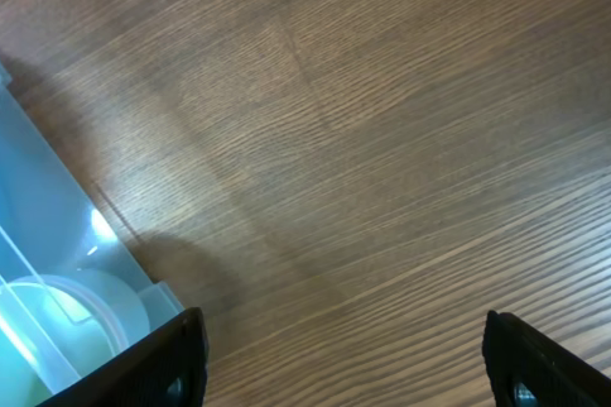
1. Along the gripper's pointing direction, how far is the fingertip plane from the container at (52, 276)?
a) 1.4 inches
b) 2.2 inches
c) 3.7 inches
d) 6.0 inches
d) 6.0 inches
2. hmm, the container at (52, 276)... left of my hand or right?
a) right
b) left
b) left
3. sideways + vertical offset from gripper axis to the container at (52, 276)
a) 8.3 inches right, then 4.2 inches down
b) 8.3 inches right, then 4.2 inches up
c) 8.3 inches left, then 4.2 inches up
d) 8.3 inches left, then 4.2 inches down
d) 8.3 inches left, then 4.2 inches down
